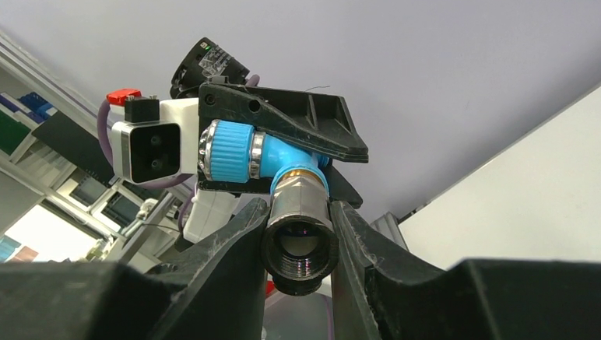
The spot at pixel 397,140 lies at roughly seventy-two centimetres from the camera.
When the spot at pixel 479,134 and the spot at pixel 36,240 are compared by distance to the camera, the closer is the spot at pixel 479,134.
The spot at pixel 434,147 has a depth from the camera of seventy-three centimetres.
